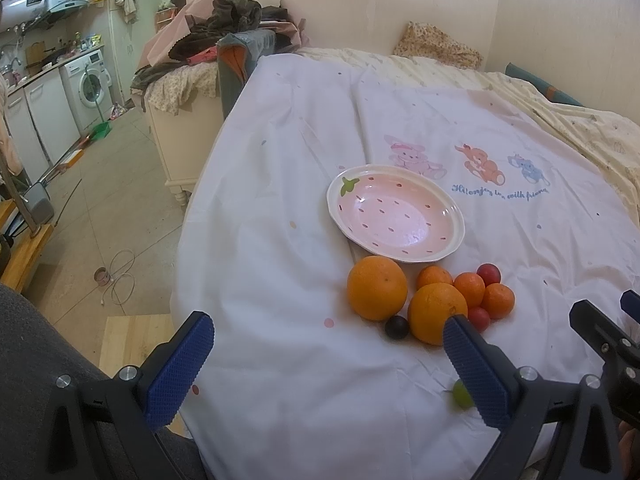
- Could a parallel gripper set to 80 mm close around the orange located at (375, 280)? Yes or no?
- Yes
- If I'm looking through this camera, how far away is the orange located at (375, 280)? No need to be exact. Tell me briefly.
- 246 mm from the camera.
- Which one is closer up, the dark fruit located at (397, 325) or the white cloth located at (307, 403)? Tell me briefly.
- The white cloth, it seems.
